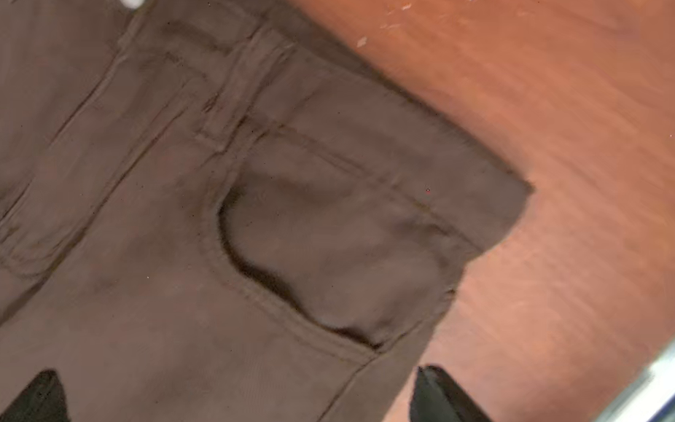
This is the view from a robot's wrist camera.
Query: distance camera the point at [575, 57]
Tell me briefly.
Result: It's about 206 mm away.
Query: The point at [575, 57] to the point at [475, 252], how far? Tell me briefly.
Result: It's about 82 mm.
Query: Straight-line distance, the point at [398, 270] to the point at [22, 68]? Tell me briefly.
Result: Best guess: 184 mm.
Query: Can you tell how far the point at [603, 288] is from the camera? Tell me briefly.
Result: About 223 mm from the camera.
Query: Quick check: how far is the point at [603, 288] from the point at [555, 251]? Tell me briefly.
Result: Around 21 mm.
Query: What's the depth of the point at [475, 252] in this frame? Tell me briefly.
Result: The camera is 212 mm from the point at [475, 252].
Query: Work out how far the point at [555, 251] is from the camera's viewpoint. Tell me briefly.
Result: I'd estimate 222 mm.
